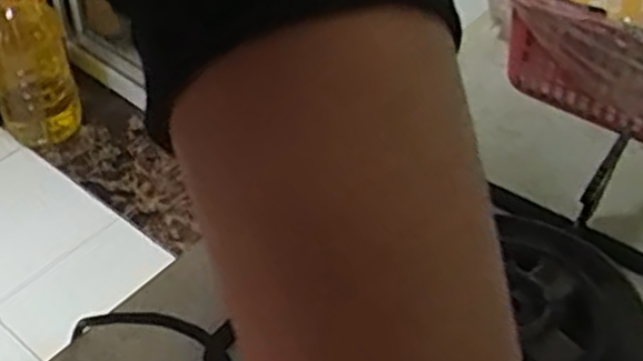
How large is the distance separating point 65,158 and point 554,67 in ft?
4.14

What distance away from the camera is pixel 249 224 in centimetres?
18.1

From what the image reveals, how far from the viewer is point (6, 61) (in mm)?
1490

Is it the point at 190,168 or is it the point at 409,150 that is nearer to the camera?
the point at 409,150

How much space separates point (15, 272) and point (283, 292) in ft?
4.42

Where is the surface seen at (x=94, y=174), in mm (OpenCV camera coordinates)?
(-454, -10, 1563)

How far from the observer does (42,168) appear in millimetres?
1565

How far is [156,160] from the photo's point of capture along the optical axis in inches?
61.15

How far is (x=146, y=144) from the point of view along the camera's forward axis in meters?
1.57

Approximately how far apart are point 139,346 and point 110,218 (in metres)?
1.13

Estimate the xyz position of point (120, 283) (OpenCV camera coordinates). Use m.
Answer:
(-0.350, 0.181, 1.358)

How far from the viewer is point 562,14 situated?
1.550ft

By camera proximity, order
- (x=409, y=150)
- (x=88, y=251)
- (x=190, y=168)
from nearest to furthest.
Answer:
(x=409, y=150) < (x=190, y=168) < (x=88, y=251)

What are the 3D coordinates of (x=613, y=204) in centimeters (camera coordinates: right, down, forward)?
(16.8, 1.5, 48.4)

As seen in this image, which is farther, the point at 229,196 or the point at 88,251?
the point at 88,251

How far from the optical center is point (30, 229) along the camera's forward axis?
1.47 m

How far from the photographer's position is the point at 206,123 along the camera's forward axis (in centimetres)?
19.1

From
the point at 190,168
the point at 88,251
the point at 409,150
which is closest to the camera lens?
the point at 409,150

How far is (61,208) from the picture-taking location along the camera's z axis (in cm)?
150.1

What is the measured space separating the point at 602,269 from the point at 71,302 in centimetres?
112.3

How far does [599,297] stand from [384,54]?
25.9cm

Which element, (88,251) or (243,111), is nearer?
(243,111)

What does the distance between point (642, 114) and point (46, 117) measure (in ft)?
4.44
